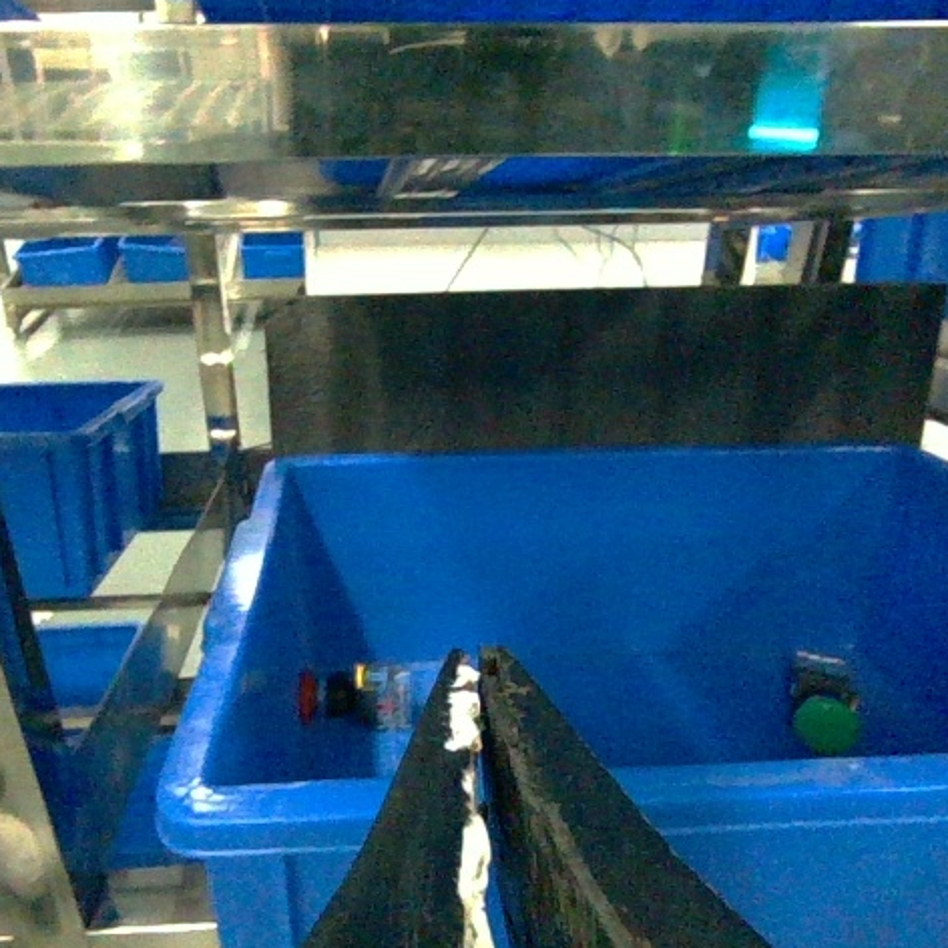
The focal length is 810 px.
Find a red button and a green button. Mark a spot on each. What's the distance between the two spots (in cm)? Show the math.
Red button: pixel (310, 695), depth: about 53.8 cm
Green button: pixel (826, 709), depth: about 50.9 cm
Difference in the image plane: about 33.0 cm
Depth difference = 53.8 - 50.9 = 2.9 cm
Distance = sqrt(difference in the image plane^2 + depth difference^2) = sqrt(33.0^2 + 2.9^2) = 33.1 cm
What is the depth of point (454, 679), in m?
0.094
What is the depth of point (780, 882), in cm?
28.3
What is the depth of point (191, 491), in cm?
106.4
